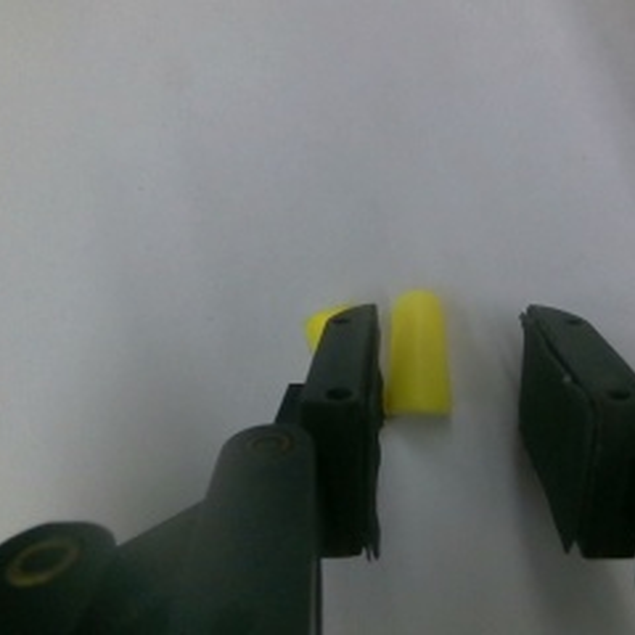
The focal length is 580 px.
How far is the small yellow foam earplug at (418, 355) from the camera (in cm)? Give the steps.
True span ~ 2.7 cm
Endpoints: (418, 289), (418, 416)
Span in pixels = 416 - 289 = 127 px
Depth = focal length * true span / span in pixels = 580 * 2.7 / 127 = 12.3 cm
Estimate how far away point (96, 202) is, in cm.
13.7
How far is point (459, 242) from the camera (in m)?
0.12
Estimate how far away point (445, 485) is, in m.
0.12
